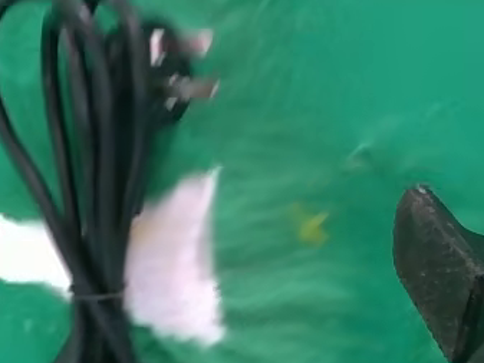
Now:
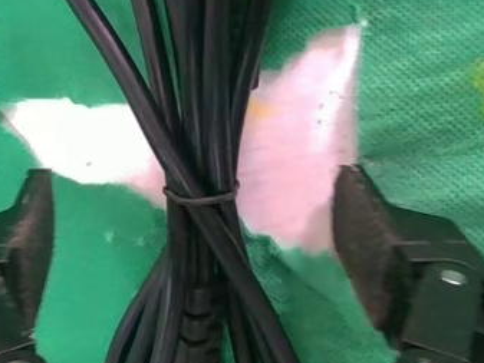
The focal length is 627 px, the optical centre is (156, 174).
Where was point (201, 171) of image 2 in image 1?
[97, 274]
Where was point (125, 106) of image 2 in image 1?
[43, 223]
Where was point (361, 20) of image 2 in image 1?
[214, 169]
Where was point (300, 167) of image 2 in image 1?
[173, 273]
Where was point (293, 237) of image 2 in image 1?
[167, 327]
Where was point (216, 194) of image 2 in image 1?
[108, 292]
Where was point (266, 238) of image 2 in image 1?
[147, 328]
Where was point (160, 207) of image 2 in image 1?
[67, 302]
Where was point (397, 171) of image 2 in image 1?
[240, 278]
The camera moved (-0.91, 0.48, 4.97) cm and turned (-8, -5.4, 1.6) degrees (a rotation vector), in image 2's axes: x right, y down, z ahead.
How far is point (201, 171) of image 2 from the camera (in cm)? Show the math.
In image 1: (97, 274)
Lens distortion: small
Corrected for the turn = (97, 274) rotated by (8, 5.4, -1.6) degrees = (158, 186)
Disparity in x = 158 - 201 = -43 px
Pixels from centre = 158 - 156 = 2 px
Depth = (focal length * move right - pixels from centre * move ahead) / disparity = (627 * (-0.91) - 2 * 4.97) / (-43) = (-570.57 - 9.94) / (-43) = -580.51 / (-43) = 13.5 cm
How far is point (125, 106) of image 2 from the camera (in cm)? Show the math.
In image 1: (43, 223)
Lens distortion: small
Corrected for the turn = (43, 223) rotated by (8, 5.4, -1.6) degrees = (104, 137)
Disparity in y = 137 - 106 = 31 px
Pixels from centre = 137 - 174 = -37 px
Depth = (focal length * move down - pixels from centre * move ahead) / disparity = (627 * 0.48 - (-37) * 4.97) / 31 = (300.96 - (-183.89)) / 31 = 484.85 / 31 = 15.6 cm
